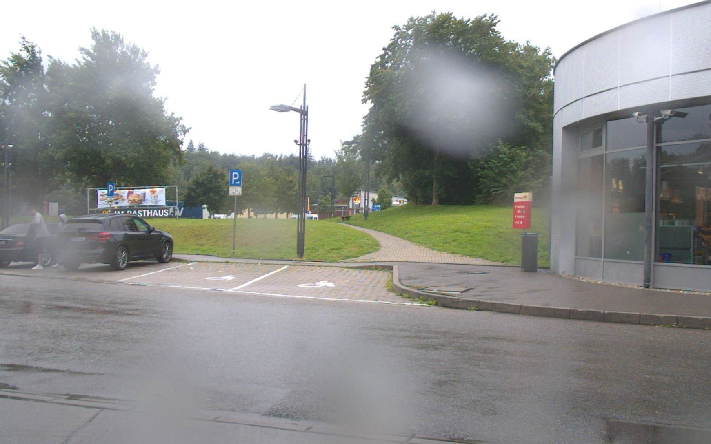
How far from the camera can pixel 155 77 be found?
57.0m

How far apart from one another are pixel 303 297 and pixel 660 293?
6809mm

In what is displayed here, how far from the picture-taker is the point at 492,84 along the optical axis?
135ft

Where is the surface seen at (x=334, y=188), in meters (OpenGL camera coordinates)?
(-2.40, 3.67, -75.45)

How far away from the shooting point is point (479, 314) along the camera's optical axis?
10.5 metres

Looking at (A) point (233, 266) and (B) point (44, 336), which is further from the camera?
(A) point (233, 266)

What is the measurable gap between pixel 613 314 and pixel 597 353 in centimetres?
253

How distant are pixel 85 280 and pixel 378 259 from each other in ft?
30.1

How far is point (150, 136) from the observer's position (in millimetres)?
54965

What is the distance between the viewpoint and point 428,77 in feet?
139

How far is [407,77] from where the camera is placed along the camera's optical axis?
42.1 meters

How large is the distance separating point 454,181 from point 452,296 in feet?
130

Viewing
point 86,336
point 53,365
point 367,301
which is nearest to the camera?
point 53,365

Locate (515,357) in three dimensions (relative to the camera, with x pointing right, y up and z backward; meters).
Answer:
(1.79, -1.44, -7.40)

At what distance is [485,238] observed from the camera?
2769 centimetres

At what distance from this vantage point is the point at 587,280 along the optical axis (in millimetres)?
15008

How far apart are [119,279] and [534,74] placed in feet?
108

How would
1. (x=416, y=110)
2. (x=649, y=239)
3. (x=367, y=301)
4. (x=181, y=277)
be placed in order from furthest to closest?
(x=416, y=110) → (x=181, y=277) → (x=649, y=239) → (x=367, y=301)

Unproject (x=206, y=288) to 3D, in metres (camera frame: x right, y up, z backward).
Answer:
(-3.39, -1.44, -15.07)

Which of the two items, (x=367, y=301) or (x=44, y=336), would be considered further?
(x=367, y=301)

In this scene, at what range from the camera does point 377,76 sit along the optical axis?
43930 millimetres

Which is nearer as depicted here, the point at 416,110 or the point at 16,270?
the point at 16,270

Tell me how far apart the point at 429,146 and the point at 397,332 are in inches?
1517
